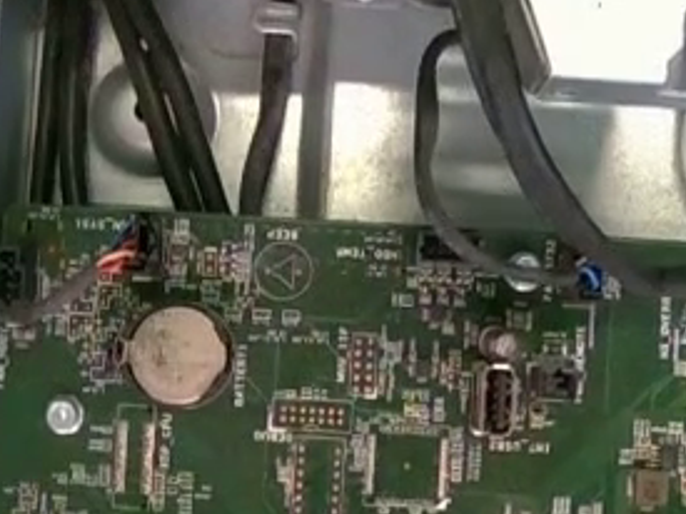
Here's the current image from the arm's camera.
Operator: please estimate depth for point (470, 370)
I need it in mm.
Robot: ~207 mm
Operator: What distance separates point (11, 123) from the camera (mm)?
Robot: ~216 mm
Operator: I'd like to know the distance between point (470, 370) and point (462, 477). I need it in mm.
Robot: ~23 mm
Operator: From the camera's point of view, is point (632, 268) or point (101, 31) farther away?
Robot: Point (101, 31)
